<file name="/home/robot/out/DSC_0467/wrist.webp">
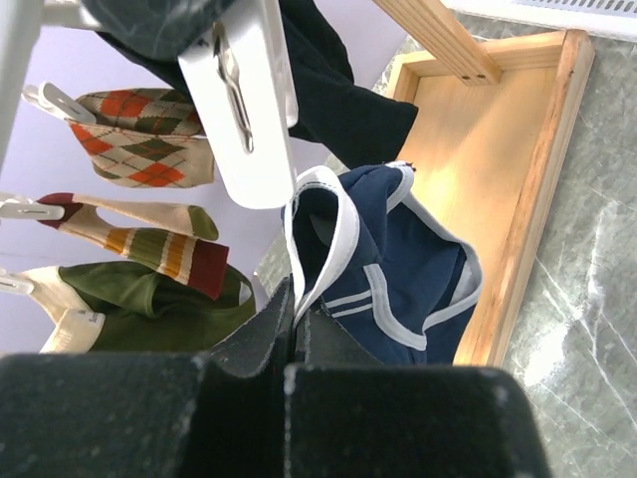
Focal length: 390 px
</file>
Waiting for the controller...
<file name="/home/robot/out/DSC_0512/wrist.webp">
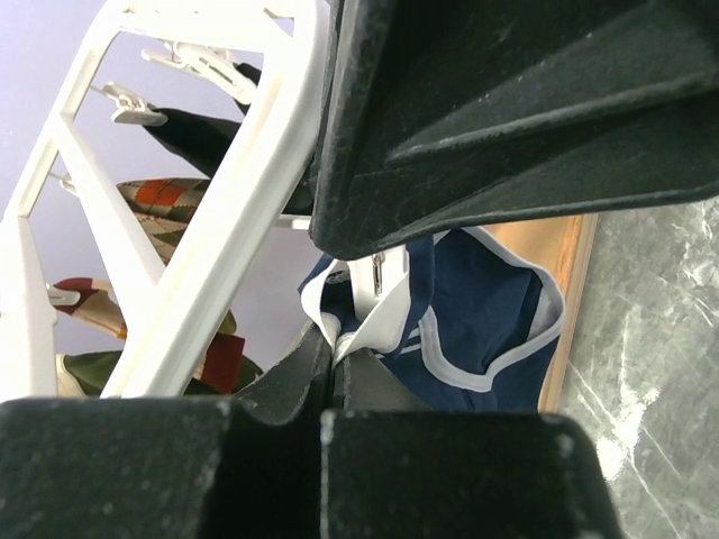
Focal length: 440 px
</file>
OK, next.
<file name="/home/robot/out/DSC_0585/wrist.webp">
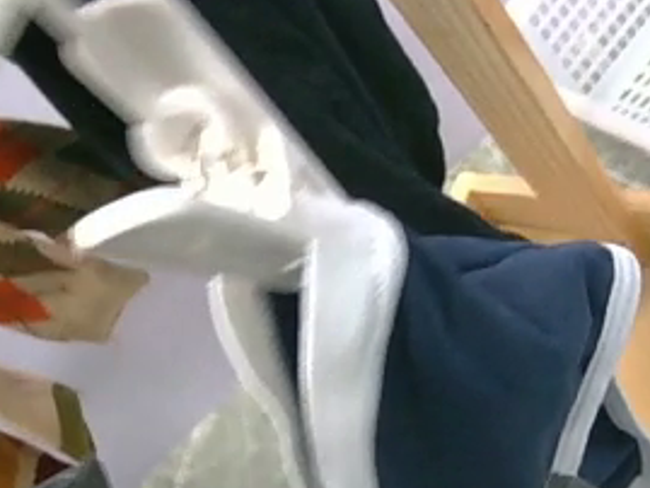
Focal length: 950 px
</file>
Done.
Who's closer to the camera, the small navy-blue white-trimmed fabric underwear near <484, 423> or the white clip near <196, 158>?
the white clip
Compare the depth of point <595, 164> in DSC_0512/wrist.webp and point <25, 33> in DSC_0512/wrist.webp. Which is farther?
point <25, 33> in DSC_0512/wrist.webp
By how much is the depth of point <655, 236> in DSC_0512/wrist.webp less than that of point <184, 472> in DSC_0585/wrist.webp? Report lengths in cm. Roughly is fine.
31 centimeters
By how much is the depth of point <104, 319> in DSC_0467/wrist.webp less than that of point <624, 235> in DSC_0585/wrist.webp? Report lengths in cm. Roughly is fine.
21 centimeters
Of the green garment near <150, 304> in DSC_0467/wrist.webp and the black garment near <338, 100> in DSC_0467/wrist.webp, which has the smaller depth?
the black garment
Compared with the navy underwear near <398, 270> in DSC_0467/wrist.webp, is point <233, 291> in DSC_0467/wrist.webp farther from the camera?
yep
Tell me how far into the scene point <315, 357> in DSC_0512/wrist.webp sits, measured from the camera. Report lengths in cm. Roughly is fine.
10 centimeters
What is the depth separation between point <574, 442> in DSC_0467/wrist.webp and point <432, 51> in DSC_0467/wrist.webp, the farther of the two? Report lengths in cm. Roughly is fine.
7 centimeters
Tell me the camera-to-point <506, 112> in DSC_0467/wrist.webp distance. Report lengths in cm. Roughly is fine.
48 centimeters
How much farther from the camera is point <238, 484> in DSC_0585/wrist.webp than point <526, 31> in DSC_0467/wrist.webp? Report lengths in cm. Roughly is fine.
29 centimeters
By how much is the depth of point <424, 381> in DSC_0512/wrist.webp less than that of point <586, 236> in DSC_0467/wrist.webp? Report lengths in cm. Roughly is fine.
22 centimeters
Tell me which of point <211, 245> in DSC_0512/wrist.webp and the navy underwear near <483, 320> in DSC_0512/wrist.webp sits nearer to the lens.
point <211, 245> in DSC_0512/wrist.webp
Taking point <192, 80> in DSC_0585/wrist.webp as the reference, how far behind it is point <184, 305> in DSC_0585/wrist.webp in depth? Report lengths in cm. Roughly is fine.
62 centimeters
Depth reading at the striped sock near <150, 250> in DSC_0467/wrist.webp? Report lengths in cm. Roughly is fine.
41 centimeters
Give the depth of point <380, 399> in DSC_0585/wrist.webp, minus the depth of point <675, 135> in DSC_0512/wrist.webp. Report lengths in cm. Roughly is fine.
7 centimeters
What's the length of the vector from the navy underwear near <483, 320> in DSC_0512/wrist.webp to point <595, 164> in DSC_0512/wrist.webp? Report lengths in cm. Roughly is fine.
15 centimeters
